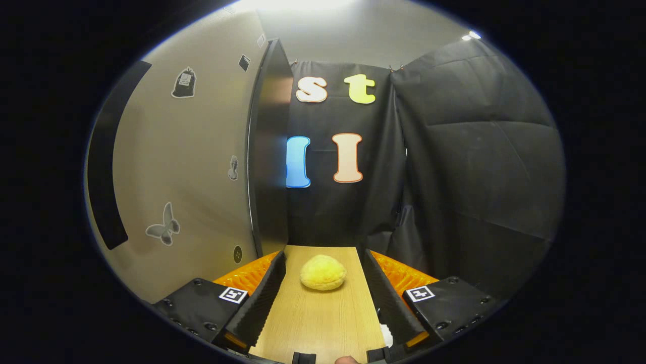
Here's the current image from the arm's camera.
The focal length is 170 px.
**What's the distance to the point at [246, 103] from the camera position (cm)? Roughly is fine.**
about 27 centimetres

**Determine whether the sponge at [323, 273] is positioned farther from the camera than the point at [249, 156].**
yes

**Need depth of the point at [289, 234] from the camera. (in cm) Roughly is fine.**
about 91 centimetres

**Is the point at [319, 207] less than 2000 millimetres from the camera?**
yes

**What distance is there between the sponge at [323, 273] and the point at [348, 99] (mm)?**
about 1013 millimetres

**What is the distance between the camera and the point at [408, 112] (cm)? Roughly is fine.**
about 73 centimetres

